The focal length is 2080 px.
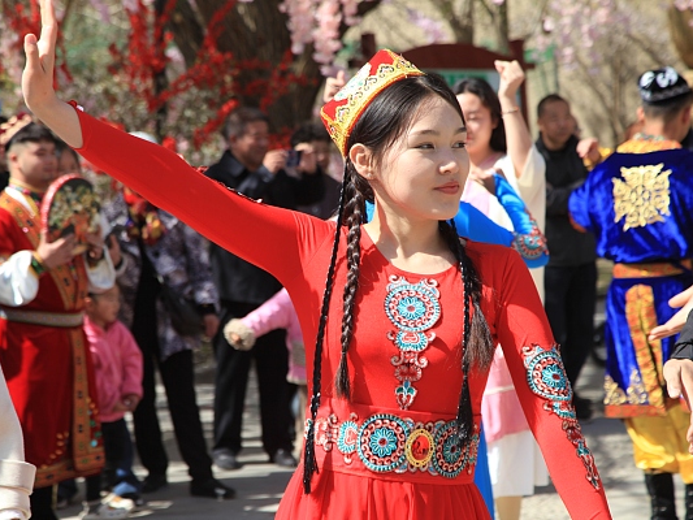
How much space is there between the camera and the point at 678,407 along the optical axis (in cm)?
909

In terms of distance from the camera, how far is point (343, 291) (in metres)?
4.67

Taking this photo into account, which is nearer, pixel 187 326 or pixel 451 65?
pixel 187 326

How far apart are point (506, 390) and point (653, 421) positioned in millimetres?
1269

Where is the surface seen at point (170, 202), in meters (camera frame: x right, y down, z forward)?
(-0.38, -0.13, 4.53)

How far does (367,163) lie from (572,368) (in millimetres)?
9024

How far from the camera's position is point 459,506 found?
458cm

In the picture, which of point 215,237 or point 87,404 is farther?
point 87,404

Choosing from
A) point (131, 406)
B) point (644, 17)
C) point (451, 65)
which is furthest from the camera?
point (644, 17)

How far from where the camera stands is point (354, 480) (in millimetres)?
4545

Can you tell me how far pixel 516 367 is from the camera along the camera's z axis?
4.52 m

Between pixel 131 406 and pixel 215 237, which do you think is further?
pixel 131 406

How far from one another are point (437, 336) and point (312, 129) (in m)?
8.94

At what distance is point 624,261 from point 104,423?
278cm

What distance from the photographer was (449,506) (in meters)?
4.55

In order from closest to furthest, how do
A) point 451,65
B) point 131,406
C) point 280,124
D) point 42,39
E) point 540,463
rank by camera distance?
point 42,39, point 540,463, point 131,406, point 451,65, point 280,124

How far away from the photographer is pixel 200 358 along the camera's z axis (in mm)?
19258

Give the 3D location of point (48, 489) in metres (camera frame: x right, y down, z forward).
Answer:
(-1.30, 1.00, 9.06)

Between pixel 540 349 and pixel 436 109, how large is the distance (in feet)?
1.94

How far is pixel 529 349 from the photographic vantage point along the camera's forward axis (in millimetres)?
4477

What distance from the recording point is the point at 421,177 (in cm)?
460

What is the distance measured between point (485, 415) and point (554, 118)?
571cm

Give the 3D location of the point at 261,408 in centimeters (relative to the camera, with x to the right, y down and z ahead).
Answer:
(-49, 86, 1202)
